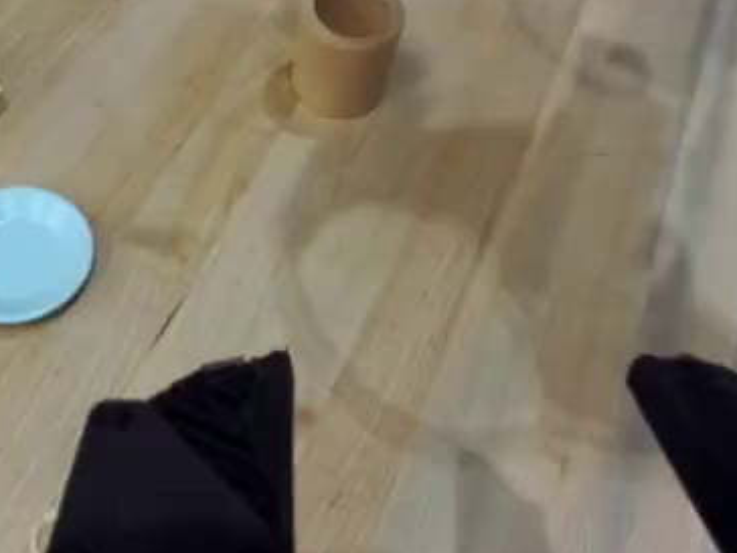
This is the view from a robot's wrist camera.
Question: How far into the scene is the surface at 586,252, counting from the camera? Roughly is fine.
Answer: 0.43 metres

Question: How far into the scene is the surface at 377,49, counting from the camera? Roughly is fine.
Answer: 0.41 metres

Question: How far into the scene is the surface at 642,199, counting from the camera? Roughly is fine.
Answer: 0.46 metres

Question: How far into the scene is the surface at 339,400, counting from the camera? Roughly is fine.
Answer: 0.36 metres

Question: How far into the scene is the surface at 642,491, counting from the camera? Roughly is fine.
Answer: 0.37 metres

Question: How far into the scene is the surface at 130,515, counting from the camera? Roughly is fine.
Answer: 0.11 metres

